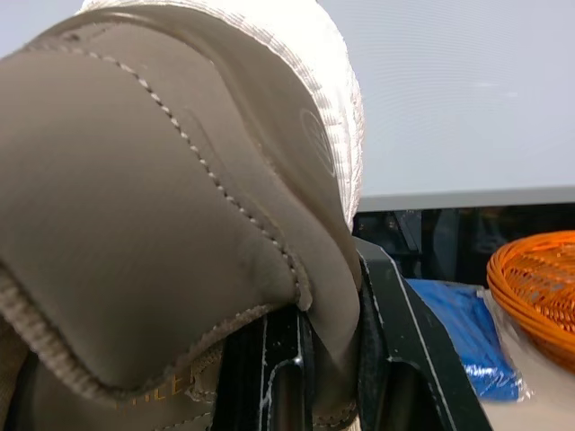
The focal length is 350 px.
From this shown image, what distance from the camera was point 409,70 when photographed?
528 millimetres

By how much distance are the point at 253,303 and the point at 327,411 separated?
0.106 ft

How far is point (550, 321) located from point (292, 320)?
41.3 centimetres

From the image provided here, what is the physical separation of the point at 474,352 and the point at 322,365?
35.3 cm

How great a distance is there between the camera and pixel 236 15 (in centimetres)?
8.8

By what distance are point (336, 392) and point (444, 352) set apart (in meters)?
0.024

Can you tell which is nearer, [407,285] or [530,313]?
[407,285]

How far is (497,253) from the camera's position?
42.7cm

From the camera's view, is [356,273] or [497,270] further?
[497,270]

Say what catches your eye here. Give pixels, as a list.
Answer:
- plain light wall [467,91]

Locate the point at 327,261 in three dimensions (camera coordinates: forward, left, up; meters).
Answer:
(0.061, -0.007, -0.008)

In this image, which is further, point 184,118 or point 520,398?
point 520,398

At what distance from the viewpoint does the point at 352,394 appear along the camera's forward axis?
72 mm

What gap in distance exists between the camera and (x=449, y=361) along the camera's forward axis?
5.9 centimetres

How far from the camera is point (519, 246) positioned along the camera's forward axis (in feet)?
1.412

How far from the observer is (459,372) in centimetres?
5.8

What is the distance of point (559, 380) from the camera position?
0.340 m

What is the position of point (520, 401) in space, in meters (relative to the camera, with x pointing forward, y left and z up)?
(0.325, -0.223, -0.174)
